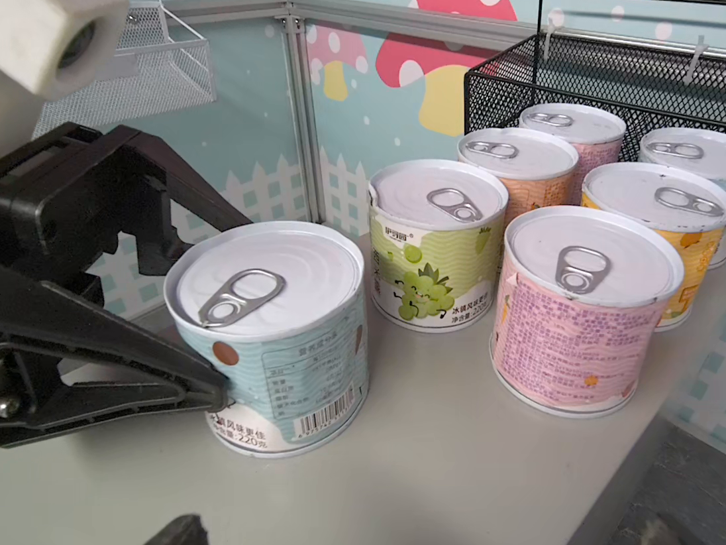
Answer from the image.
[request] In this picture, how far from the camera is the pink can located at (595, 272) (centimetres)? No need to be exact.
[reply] around 18 cm
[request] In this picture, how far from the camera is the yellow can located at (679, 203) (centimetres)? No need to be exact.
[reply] around 23 cm
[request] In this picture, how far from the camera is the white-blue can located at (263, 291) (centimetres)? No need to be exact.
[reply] around 17 cm
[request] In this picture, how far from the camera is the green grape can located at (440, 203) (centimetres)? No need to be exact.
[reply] around 23 cm
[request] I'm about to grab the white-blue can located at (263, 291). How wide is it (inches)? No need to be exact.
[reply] around 2 in
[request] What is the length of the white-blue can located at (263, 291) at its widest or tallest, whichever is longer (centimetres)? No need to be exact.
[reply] around 9 cm
